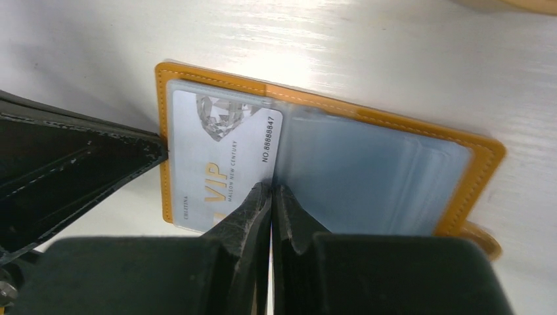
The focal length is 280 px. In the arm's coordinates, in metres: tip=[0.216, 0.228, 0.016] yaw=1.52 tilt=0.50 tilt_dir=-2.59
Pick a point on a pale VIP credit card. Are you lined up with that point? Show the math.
Pale VIP credit card: at (223, 129)
Going straight down, the gripper lands at: (271, 191)
Error right in the image ≈ -0.027 m
Error up in the image ≈ 0.032 m
Image right, in the arm's axes = (cos(yaw), sin(yaw)) = (cos(1.52), sin(1.52)) = (0.051, 0.999)
Image up, in the arm's axes = (-sin(yaw), cos(yaw)) = (-0.999, 0.051)
Move = error right × image right + error up × image up = -0.027 × (0.051, 0.999) + 0.032 × (-0.999, 0.051) = (-0.033, -0.025) m
New position = tip + move = (0.216, 0.228) + (-0.033, -0.025) = (0.183, 0.203) m
Distance to move = √((-0.033)² + (-0.025)²) = 0.041 m
Lined up (within 0.02 m)? 0.041 ≥ 0.02, so no
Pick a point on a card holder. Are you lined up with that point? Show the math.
Card holder: at (385, 173)
Going straight down, the gripper lands at: (271, 191)
Error right in the image ≈ 0.054 m
Error up in the image ≈ 0.019 m
Image right, in the arm's axes = (cos(yaw), sin(yaw)) = (cos(1.52), sin(1.52)) = (0.051, 0.999)
Image up, in the arm's axes = (-sin(yaw), cos(yaw)) = (-0.999, 0.051)
Move = error right × image right + error up × image up = 0.054 × (0.051, 0.999) + 0.019 × (-0.999, 0.051) = (-0.016, 0.055) m
New position = tip + move = (0.216, 0.228) + (-0.016, 0.055) = (0.200, 0.283) m
Distance to move = √((-0.016)² + 0.055²) = 0.057 m
Lined up (within 0.02 m)? 0.057 ≥ 0.02, so no
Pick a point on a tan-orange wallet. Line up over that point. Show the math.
Tan-orange wallet: at (488, 149)
Going straight down, the gripper lands at: (271, 191)
Error right in the image ≈ 0.092 m
Error up in the image ≈ 0.035 m
Image right, in the arm's axes = (cos(yaw), sin(yaw)) = (cos(1.52), sin(1.52)) = (0.051, 0.999)
Image up, in the arm's axes = (-sin(yaw), cos(yaw)) = (-0.999, 0.051)
Move = error right × image right + error up × image up = 0.092 × (0.051, 0.999) + 0.035 × (-0.999, 0.051) = (-0.030, 0.094) m
New position = tip + move = (0.216, 0.228) + (-0.030, 0.094) = (0.186, 0.322) m
Distance to move = √((-0.030)² + 0.094²) = 0.099 m
Lined up before moving (within 0.02 m)? 0.099 ≥ 0.02, so no
